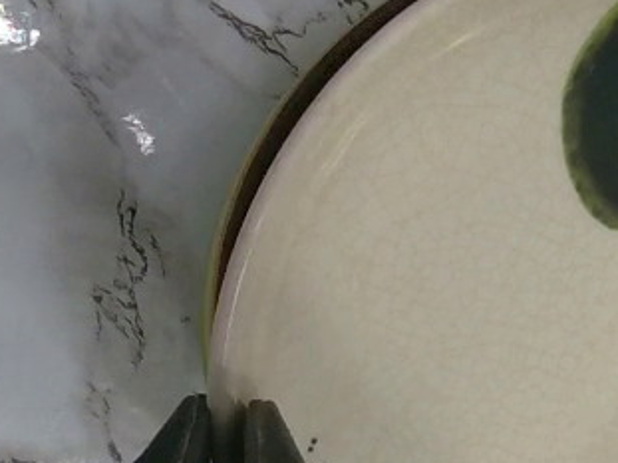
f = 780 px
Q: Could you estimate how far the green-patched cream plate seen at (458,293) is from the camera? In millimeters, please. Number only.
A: 188
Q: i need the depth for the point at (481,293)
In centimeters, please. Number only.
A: 19.0
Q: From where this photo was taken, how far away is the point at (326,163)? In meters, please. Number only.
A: 0.166
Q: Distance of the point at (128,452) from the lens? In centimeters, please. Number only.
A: 19.4
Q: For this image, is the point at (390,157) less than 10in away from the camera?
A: Yes.
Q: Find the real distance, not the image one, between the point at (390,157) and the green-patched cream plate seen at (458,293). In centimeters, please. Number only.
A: 3.8
